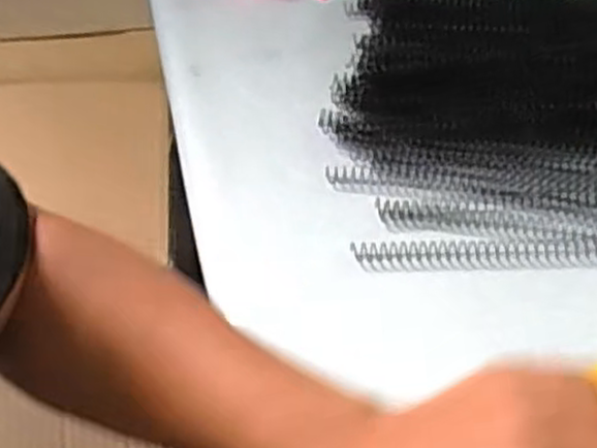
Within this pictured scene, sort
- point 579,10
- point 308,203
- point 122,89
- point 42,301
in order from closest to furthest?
point 42,301 < point 308,203 < point 579,10 < point 122,89

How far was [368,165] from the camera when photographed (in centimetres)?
53.1

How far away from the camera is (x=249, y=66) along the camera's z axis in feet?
2.010

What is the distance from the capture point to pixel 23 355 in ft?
1.206

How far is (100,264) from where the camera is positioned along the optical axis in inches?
14.57

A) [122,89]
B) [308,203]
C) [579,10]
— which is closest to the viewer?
[308,203]

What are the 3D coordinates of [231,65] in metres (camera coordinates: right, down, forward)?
(-0.052, -0.125, 0.617)

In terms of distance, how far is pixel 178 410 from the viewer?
0.322 meters

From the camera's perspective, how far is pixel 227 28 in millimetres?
655

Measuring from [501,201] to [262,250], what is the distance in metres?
0.158

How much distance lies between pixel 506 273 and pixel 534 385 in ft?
0.683

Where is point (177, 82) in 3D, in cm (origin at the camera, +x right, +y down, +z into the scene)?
(-9.2, -11.0, 60.8)

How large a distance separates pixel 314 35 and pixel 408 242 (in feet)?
0.737

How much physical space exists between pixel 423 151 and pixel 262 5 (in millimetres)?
230

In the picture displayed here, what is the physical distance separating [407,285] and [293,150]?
0.133 m

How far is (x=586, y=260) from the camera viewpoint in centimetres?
47.3

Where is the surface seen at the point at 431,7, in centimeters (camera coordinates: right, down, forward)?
(10.2, -16.6, 58.3)

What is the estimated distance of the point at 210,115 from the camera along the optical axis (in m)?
0.587

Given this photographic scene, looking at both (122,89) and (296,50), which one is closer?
(296,50)

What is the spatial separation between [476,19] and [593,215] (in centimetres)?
17.7

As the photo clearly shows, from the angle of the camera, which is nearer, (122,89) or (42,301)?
(42,301)

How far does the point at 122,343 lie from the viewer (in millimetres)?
334

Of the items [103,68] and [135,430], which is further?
[103,68]
